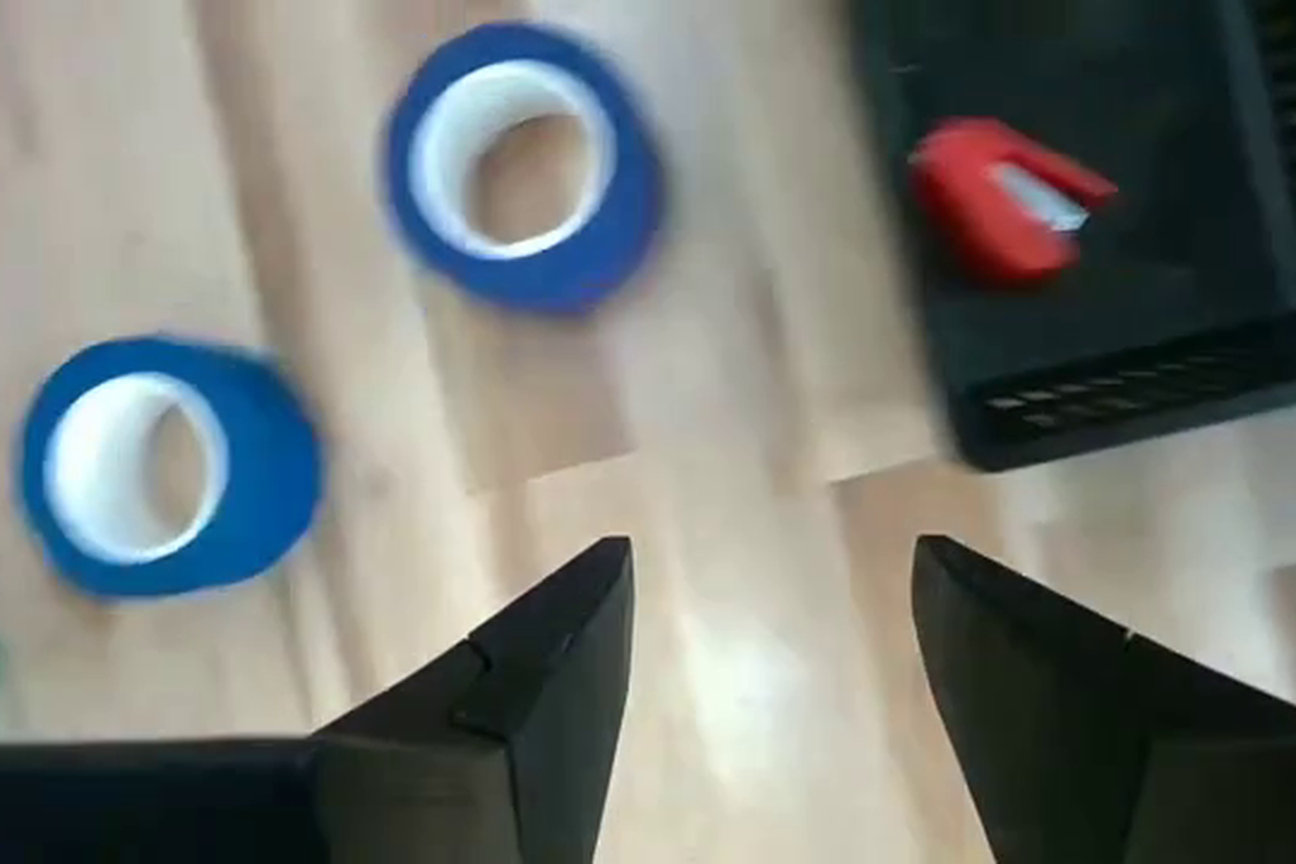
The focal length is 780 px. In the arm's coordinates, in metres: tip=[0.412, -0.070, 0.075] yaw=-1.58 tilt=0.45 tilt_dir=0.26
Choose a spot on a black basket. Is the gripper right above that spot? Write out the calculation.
Black basket: at (1254, 298)
Spot straight below the gripper: (797, 534)
Gap right in the image ≈ 0.103 m
Gap up in the image ≈ 0.054 m
Image right, in the arm's axes = (cos(yaw), sin(yaw)) = (cos(-1.58), sin(-1.58)) = (-0.009, -1.000)
Image up, in the arm's axes = (-sin(yaw), cos(yaw)) = (1.000, -0.009)
Move = gap right * image right + gap up * image up = 0.103 * (-0.009, -1.000) + 0.054 * (1.000, -0.009) = (0.053, -0.103) m
New position = tip + move = (0.412, -0.070) + (0.053, -0.103) = (0.465, -0.173) m
Length of the move = sqrt(0.053^2 + (-0.103)^2) = 0.116 m
Lined up (within 0.02 m)? 0.116 >= 0.02, so no
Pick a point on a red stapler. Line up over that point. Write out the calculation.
Red stapler: at (1009, 193)
Spot straight below the gripper: (797, 534)
Gap right in the image ≈ 0.044 m
Gap up in the image ≈ 0.071 m
Image right, in the arm's axes = (cos(yaw), sin(yaw)) = (cos(-1.58), sin(-1.58)) = (-0.009, -1.000)
Image up, in the arm's axes = (-sin(yaw), cos(yaw)) = (1.000, -0.009)
Move = gap right * image right + gap up * image up = 0.044 * (-0.009, -1.000) + 0.071 * (1.000, -0.009) = (0.071, -0.045) m
New position = tip + move = (0.412, -0.070) + (0.071, -0.045) = (0.483, -0.115) m
Length of the move = sqrt(0.071^2 + (-0.045)^2) = 0.084 m
Lined up before the move (within 0.02 m)? 0.084 >= 0.02, so no
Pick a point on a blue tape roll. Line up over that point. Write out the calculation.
Blue tape roll: at (128, 380)
Spot straight below the gripper: (797, 534)
Gap right in the image ≈ -0.152 m
Gap up in the image ≈ 0.036 m
Image right, in the arm's axes = (cos(yaw), sin(yaw)) = (cos(-1.58), sin(-1.58)) = (-0.009, -1.000)
Image up, in the arm's axes = (-sin(yaw), cos(yaw)) = (1.000, -0.009)
Move = gap right * image right + gap up * image up = -0.152 * (-0.009, -1.000) + 0.036 * (1.000, -0.009) = (0.037, 0.152) m
New position = tip + move = (0.412, -0.070) + (0.037, 0.152) = (0.449, 0.082) m
Length of the move = sqrt(0.037^2 + 0.152^2) = 0.156 m
Lined up before the move (within 0.02 m)? 0.156 >= 0.02, so no
